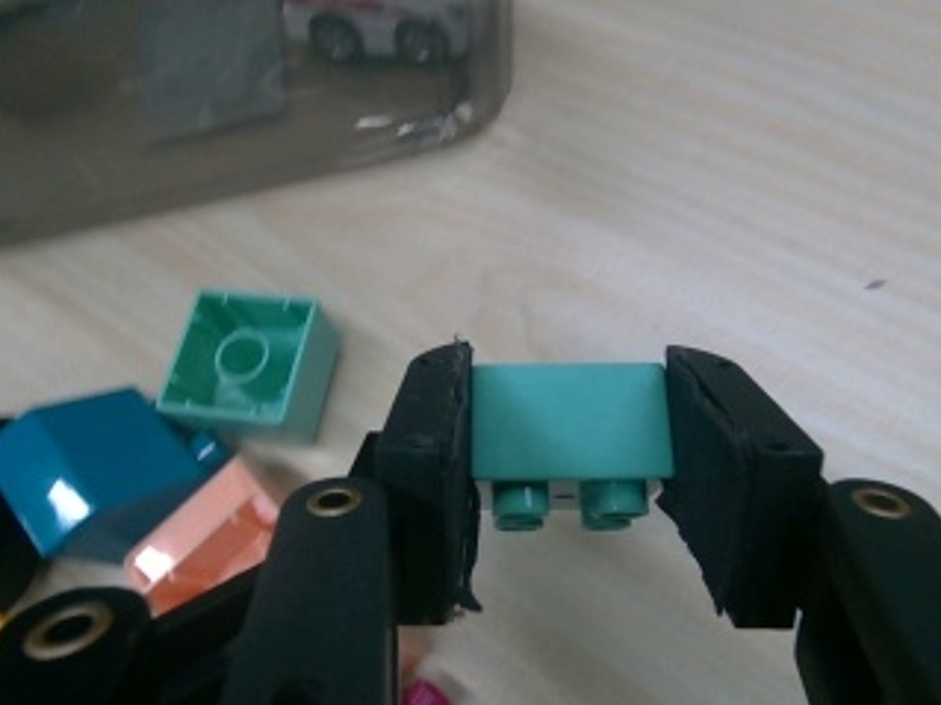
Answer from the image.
<question>Cutting the photo along a vertical line between the light green brick at (249, 361) and the turquoise brick at (567, 423), which half, right or left, would the turquoise brick at (567, 423) end up in?
A: right
B: left</question>
<answer>A</answer>
<question>If a sideways scanning beam hits the turquoise brick at (567, 423) after the light green brick at (249, 361), is it travelling toward the right or left?
A: left
B: right</question>
<answer>B</answer>
<question>Cutting away the image from the bottom up, is the pink brick at (205, 538) gone before the light green brick at (249, 361)?
A: yes
B: no</question>
<answer>A</answer>
